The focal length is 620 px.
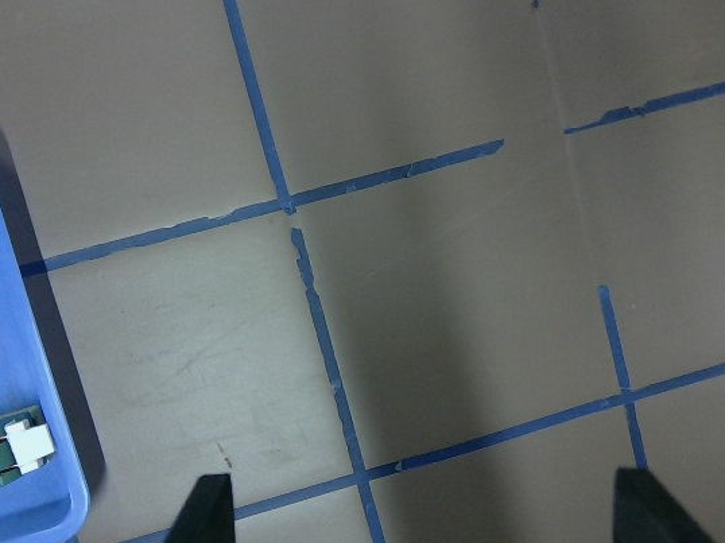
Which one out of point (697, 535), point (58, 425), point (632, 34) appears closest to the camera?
point (697, 535)

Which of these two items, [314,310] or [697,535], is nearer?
[697,535]

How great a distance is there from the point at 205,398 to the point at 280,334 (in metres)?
0.080

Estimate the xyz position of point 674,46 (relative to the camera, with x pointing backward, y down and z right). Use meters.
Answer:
(-0.513, -0.189, 0.261)

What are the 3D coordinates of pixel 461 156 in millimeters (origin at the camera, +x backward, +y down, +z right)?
(-508, -94, 81)

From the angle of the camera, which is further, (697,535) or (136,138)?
(136,138)

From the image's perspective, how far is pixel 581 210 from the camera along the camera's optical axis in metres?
0.521

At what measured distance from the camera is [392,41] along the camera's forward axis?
19.43 inches

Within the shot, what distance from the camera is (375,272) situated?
1.680ft

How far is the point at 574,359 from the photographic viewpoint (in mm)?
535

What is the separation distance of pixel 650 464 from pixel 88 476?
477mm

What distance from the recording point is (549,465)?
0.543 m

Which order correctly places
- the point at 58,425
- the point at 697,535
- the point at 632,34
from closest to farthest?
1. the point at 697,535
2. the point at 58,425
3. the point at 632,34

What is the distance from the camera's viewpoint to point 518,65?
504 millimetres

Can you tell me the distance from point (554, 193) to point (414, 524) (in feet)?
1.004

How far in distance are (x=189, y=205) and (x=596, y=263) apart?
340 millimetres

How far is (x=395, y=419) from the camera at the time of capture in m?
0.527

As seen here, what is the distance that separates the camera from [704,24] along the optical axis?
51.3 centimetres

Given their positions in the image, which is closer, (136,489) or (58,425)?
(58,425)

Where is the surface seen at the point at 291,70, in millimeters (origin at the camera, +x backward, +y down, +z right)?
(-489, -159, -56)

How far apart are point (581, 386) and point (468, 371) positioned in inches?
3.98

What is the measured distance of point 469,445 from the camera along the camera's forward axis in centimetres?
53.5

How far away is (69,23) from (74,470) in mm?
339
